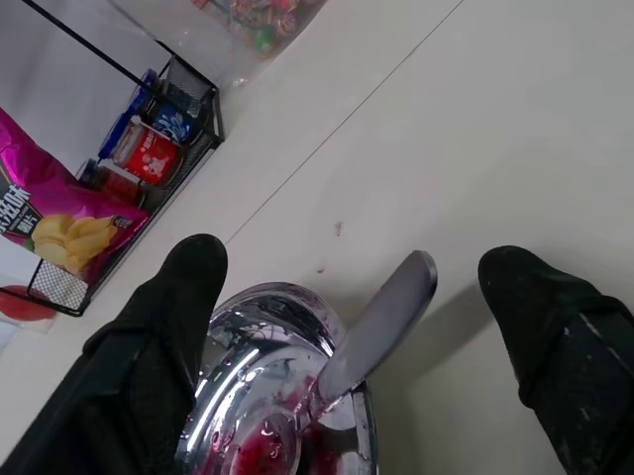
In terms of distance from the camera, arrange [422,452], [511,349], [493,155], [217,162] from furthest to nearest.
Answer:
[217,162] > [493,155] > [422,452] > [511,349]

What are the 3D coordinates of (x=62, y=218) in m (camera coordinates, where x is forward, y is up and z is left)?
(0.421, 0.021, 0.272)

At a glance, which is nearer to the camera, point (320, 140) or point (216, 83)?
point (320, 140)

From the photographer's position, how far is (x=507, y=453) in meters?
0.092

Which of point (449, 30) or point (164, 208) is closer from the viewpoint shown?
point (449, 30)

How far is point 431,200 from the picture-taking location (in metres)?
0.153

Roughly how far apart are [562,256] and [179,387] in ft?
0.338

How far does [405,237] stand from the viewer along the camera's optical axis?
0.502ft

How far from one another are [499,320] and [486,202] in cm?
5.6

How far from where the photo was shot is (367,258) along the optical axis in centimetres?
16.4

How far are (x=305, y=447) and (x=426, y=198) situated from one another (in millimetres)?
102

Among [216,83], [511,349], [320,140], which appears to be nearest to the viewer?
[511,349]

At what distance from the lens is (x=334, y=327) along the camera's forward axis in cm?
12.6

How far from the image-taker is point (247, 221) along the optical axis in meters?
0.270

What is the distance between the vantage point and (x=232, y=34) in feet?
1.340

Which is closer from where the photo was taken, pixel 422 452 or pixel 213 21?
pixel 422 452

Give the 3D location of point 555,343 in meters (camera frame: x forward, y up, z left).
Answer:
(0.070, -0.019, -0.044)

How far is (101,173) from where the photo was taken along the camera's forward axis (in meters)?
0.491

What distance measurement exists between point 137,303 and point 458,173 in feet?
0.406

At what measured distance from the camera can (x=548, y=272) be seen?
0.078 meters

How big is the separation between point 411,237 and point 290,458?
0.091 meters

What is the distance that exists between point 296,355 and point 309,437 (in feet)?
0.105

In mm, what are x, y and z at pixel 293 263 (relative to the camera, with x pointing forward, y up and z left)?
(202, -14, 10)
